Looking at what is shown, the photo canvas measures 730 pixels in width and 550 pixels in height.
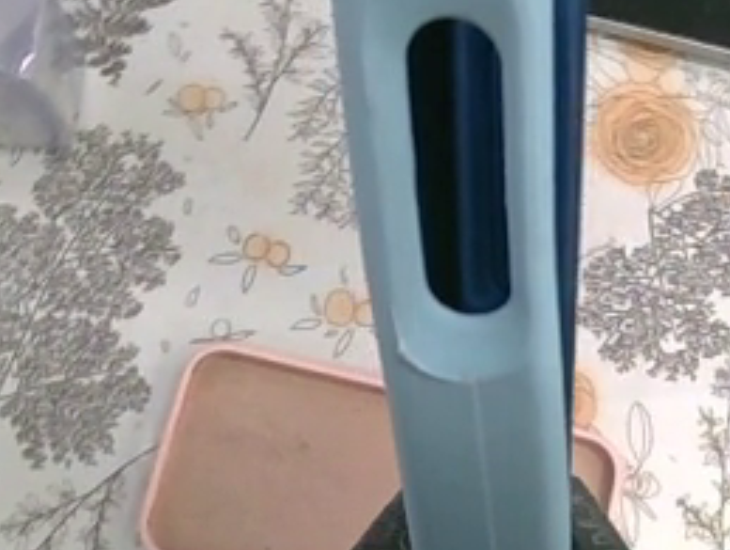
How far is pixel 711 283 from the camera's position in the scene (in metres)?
0.386

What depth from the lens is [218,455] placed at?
0.373 metres

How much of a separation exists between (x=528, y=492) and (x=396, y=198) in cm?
2.4

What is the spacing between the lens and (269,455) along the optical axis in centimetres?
37.2

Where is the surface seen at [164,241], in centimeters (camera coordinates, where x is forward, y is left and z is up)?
(39.9, 6.9, 1.1)

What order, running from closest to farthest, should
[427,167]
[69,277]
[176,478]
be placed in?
[427,167], [176,478], [69,277]

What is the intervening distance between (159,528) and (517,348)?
1.034 ft

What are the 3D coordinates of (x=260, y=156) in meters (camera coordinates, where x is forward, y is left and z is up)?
(0.406, 0.036, 0.042)

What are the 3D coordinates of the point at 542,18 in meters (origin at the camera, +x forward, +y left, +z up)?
(0.062, -0.010, 0.014)

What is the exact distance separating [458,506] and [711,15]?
363 mm

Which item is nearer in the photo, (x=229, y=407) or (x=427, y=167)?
(x=427, y=167)

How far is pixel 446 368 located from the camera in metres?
0.075

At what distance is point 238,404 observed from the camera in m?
0.378

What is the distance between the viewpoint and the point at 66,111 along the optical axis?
15.71 inches

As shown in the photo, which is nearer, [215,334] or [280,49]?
[215,334]

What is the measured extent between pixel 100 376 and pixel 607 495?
0.177m

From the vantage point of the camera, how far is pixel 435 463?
0.079 metres

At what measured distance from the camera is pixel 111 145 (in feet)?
1.343

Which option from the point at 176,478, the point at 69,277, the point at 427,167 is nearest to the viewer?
the point at 427,167

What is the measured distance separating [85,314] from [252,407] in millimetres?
67

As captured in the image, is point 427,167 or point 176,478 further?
point 176,478

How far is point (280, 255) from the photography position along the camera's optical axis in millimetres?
395
